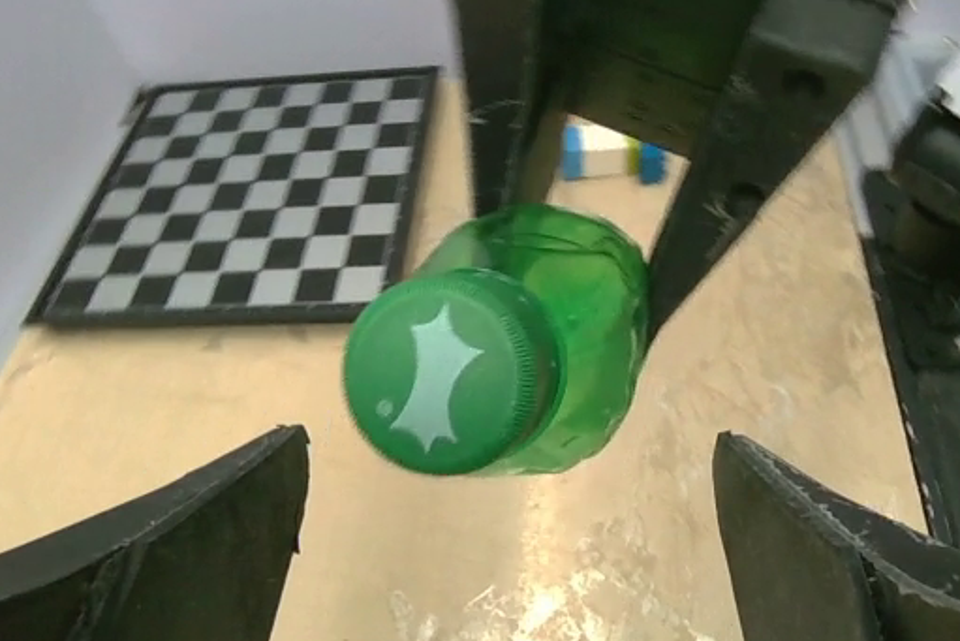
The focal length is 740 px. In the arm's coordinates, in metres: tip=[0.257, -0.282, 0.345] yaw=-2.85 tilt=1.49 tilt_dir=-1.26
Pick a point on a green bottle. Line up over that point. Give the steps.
Green bottle: at (496, 361)
Where the gripper would land: (508, 450)
Error right in the picture ≈ 0.008 m
Error up in the picture ≈ -0.013 m, after correcting for the viewing angle (in raw pixels, the point is above the landing spot)
Picture right, in the arm's axes = (cos(yaw), sin(yaw)) = (cos(-2.85), sin(-2.85)) = (-0.958, -0.287)
Picture up, in the arm's axes = (-sin(yaw), cos(yaw)) = (0.287, -0.958)
Move = error right × picture right + error up × picture up = 0.008 × (-0.958, -0.287) + (-0.013) × (0.287, -0.958) = (-0.011, 0.010) m
Goal = tip + move = (0.257, -0.282) + (-0.011, 0.010) = (0.246, -0.272) m
Length of the move = √((-0.011)² + 0.010²) = 0.015 m
Lined up already (within 0.02 m)? 0.015 < 0.02, so yes
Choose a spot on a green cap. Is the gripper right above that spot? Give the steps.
Green cap: at (451, 356)
Where the gripper would land: (508, 450)
Error right in the picture ≈ 0.002 m
Error up in the picture ≈ -0.012 m, after correcting for the viewing angle (in raw pixels, the point is above the landing spot)
Picture right, in the arm's axes = (cos(yaw), sin(yaw)) = (cos(-2.85), sin(-2.85)) = (-0.958, -0.287)
Picture up, in the arm's axes = (-sin(yaw), cos(yaw)) = (0.287, -0.958)
Move = error right × picture right + error up × picture up = 0.002 × (-0.958, -0.287) + (-0.012) × (0.287, -0.958) = (-0.005, 0.011) m
Goal = tip + move = (0.257, -0.282) + (-0.005, 0.011) = (0.252, -0.271) m
Length of the move = √((-0.005)² + 0.011²) = 0.012 m
Lined up (within 0.02 m)? 0.012 < 0.02, so yes
